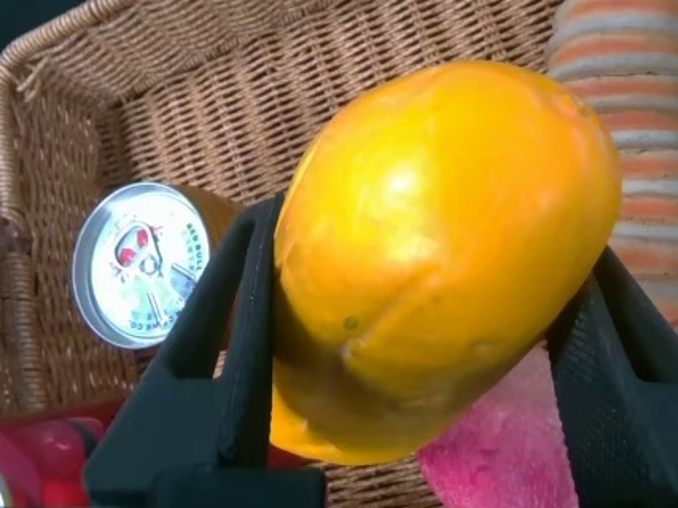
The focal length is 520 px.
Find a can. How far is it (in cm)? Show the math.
Position in the image: (156, 226)
Endpoints: (95, 333), (178, 187)
Size in pixels = √((178 − 95)² + (333 − 187)²) = 168 px
True size ≈ 6.3 cm
Depth = focal length × true size / size in pixels = 520 × 6.3 / 168 = 19.5 cm
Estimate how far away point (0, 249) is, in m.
0.235
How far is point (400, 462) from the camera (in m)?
0.241
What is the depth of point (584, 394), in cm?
9.8
